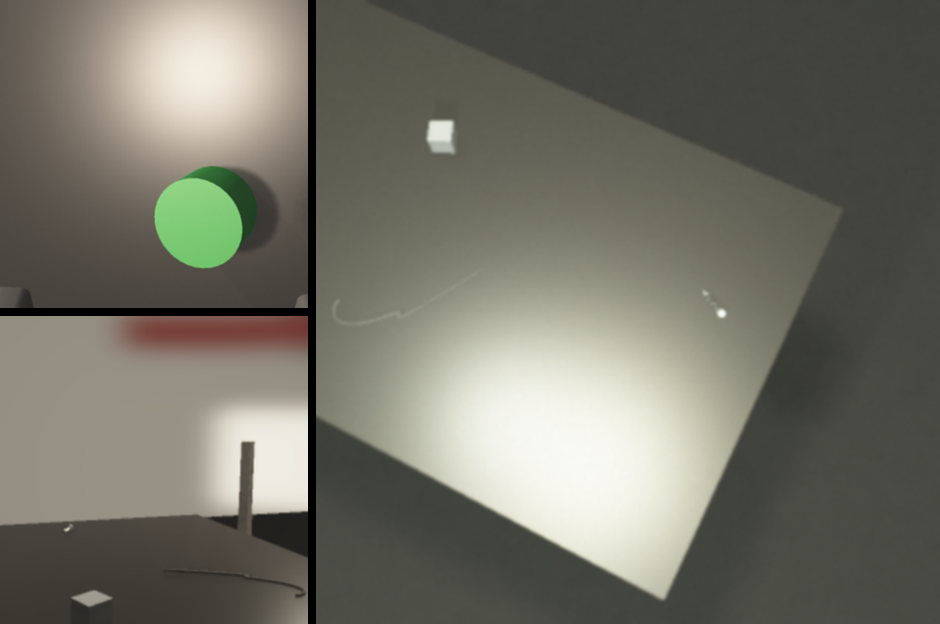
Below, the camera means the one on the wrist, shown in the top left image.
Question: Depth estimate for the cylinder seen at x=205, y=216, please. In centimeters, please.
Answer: Around 23.0 cm

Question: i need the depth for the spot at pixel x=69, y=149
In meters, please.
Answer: Around 0.294 m

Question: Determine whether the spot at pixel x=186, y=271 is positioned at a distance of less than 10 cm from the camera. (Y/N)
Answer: N

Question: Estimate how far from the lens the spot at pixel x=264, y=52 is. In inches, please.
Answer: Around 9.1 in

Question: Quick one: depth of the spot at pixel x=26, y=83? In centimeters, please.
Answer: Around 29.9 cm

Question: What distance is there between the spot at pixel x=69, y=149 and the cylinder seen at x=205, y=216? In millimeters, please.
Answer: Around 105 mm

